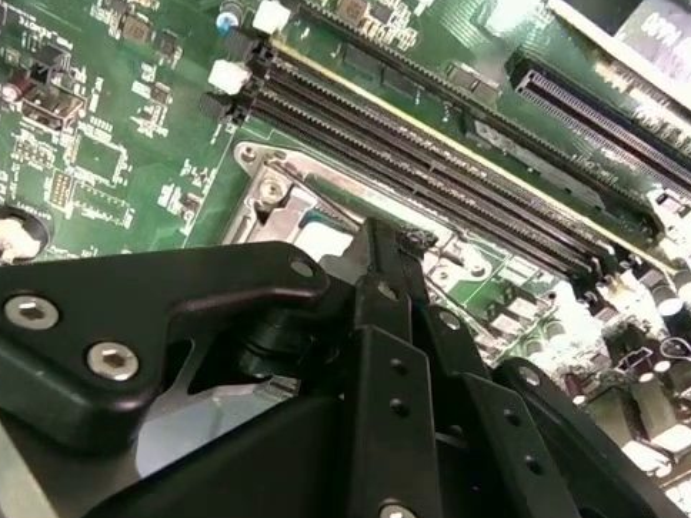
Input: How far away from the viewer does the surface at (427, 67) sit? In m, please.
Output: It's about 0.169 meters away.
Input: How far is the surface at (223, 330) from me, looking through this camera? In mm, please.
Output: Depth: 101 millimeters.
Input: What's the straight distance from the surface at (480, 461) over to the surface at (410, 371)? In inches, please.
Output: About 0.7 inches.
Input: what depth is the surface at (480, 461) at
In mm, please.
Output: That's 85 millimeters.
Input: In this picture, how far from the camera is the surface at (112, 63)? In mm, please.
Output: 176 millimeters.
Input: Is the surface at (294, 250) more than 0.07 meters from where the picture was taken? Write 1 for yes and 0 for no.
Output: 1
